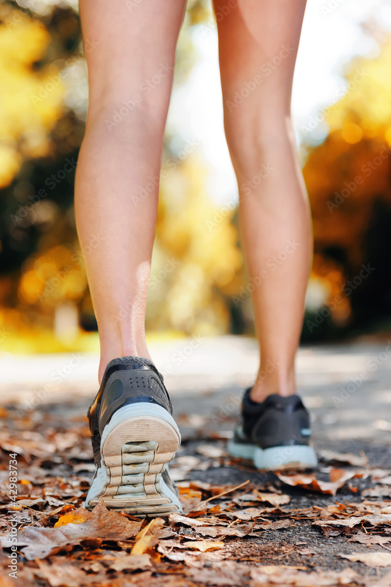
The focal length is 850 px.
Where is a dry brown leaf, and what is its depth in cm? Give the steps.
Pixel: (317, 483)
Opposite edges: (278, 478), (354, 475)
Size in the image = √((354 - 278)² + (478 - 475)²) = 76 px
Physical size ≈ 10.0 cm
Depth = focal length · physical size / size in the image = 850 · 10.0 / 76 = 111.8 cm
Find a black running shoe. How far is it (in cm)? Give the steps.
Pixel: (133, 440)
Opposite edges: (129, 357), (137, 514)
Size in the image = √((137 - 129)² + (514 - 357)²) = 157 px
Physical size ≈ 17.0 cm
Depth = focal length · physical size / size in the image = 850 · 17.0 / 157 = 92.0 cm
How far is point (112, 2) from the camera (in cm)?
103.1
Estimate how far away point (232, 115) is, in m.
1.299
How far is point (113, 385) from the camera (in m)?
0.933
